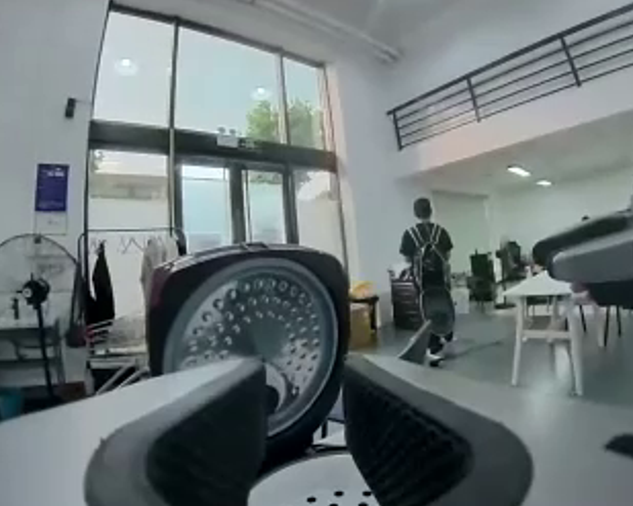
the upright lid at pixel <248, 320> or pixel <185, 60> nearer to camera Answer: upright lid at pixel <248, 320>
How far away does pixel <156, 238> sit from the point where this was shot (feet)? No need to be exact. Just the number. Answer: 9
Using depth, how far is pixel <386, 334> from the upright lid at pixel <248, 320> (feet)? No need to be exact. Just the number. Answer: 13
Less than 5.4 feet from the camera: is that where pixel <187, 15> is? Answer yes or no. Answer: no
